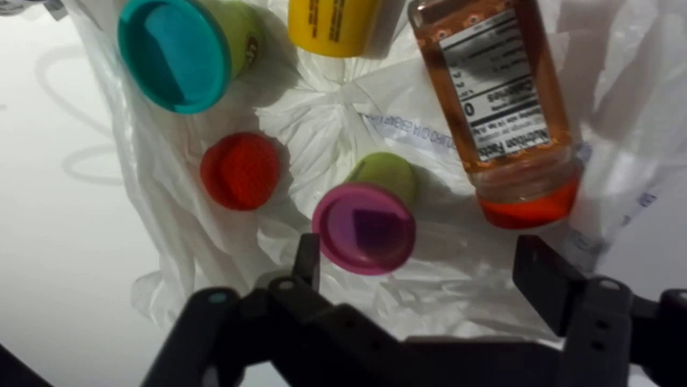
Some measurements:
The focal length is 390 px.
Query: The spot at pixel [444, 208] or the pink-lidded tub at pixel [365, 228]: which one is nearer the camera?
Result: Measured from the camera, the closer of the spot at pixel [444, 208] and the pink-lidded tub at pixel [365, 228] is the pink-lidded tub at pixel [365, 228].
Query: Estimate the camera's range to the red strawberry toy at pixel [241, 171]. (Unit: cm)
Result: Seen from the camera, the red strawberry toy at pixel [241, 171] lies at a depth of 21.5 cm.
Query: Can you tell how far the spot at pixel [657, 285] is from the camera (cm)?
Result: The spot at pixel [657, 285] has a depth from the camera of 22.0 cm.
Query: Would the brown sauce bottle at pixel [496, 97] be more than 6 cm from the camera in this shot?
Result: yes
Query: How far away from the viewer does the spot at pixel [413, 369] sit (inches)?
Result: Measured from the camera, the spot at pixel [413, 369] is 3.0 in away.
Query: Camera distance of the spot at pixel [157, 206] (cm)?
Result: The distance between the lens and the spot at pixel [157, 206] is 19.0 cm.
